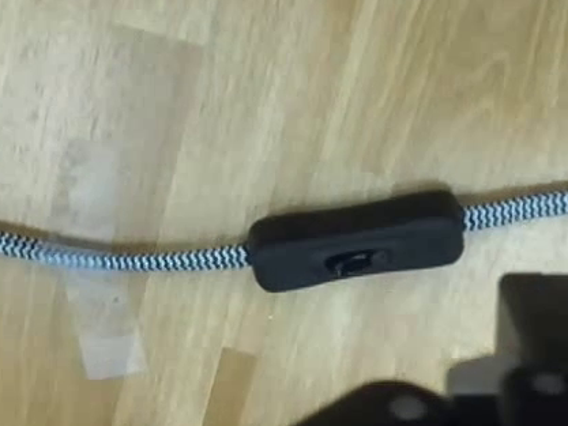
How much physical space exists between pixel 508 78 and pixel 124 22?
4.17 inches

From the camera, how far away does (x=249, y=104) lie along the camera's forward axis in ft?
0.915

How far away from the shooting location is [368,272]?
268 millimetres

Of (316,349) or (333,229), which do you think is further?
(316,349)

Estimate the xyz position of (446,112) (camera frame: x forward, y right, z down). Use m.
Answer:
(0.273, 0.045, -0.028)

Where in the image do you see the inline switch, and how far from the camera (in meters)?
(356, 240), 0.261 meters

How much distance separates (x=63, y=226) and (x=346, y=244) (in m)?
0.085

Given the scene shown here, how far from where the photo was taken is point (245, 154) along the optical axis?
0.924ft

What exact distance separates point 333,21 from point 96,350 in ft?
0.386

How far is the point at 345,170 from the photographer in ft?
0.918

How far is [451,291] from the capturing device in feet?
0.930

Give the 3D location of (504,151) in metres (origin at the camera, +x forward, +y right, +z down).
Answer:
(0.274, 0.062, -0.017)

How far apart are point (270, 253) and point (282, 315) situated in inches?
1.22

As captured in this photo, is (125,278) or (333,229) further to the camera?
(125,278)

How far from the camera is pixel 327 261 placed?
0.265 m

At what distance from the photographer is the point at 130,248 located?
0.955ft

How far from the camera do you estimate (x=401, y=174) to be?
10.95 inches
